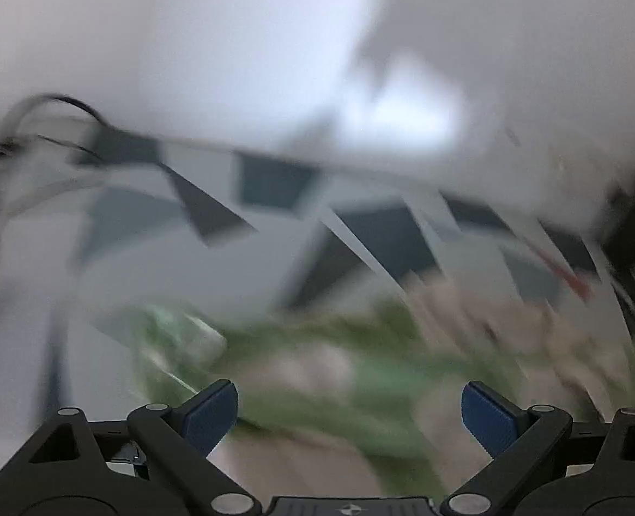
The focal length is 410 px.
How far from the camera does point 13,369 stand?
20.5cm

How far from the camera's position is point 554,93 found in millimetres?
456

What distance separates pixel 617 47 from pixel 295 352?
1.920 feet

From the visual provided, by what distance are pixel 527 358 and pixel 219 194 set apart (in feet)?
1.079

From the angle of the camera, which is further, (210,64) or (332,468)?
(210,64)

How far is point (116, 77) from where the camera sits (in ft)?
1.327

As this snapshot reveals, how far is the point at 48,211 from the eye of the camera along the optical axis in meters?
0.322

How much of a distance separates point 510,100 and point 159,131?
448 millimetres

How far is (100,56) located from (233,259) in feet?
1.007

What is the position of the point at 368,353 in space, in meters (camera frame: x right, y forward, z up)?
(0.035, 0.273, -0.066)

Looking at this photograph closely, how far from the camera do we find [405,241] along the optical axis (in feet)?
1.387

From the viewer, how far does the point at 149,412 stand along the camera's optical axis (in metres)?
0.095

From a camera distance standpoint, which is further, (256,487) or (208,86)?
(208,86)

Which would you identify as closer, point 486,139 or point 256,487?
point 256,487

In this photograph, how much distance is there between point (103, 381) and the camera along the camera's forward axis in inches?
8.70

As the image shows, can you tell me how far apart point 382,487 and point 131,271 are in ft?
0.780

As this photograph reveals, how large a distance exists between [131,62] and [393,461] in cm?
47.1

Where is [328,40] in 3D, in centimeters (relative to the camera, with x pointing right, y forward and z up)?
(0.9, 40.9, 24.5)

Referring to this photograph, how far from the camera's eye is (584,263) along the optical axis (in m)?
0.527

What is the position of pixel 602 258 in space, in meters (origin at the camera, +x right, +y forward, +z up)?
(0.483, 0.569, 0.007)

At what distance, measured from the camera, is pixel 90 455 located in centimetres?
6.6
